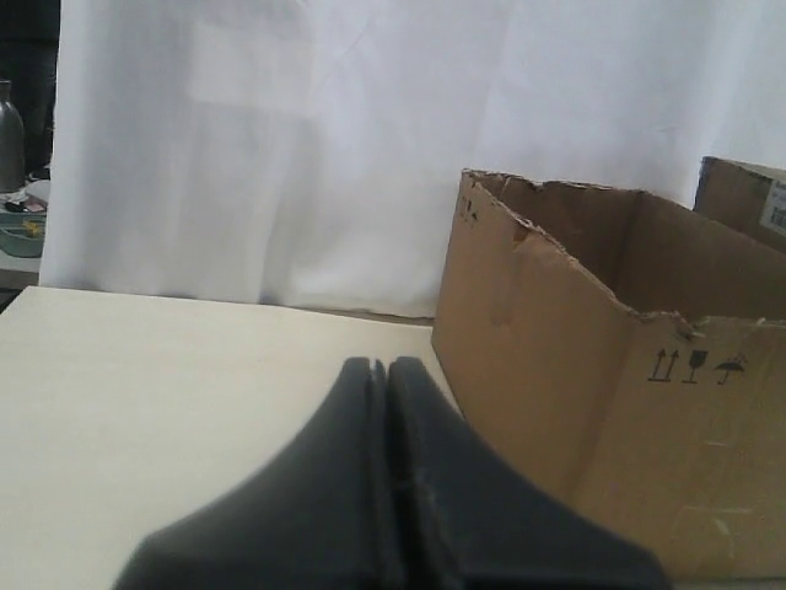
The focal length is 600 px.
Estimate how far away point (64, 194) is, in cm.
60.5
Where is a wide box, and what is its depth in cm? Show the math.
Pixel: (741, 196)
Endpoints: (739, 230), (752, 164)
Size in the image = √((752 - 739)² + (230 - 164)²) = 67 px
Physical size ≈ 5.9 cm
Depth = focal length × physical size / size in the image = 600 × 5.9 / 67 = 52.8 cm
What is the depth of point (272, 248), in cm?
66.7
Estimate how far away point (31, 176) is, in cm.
93.9
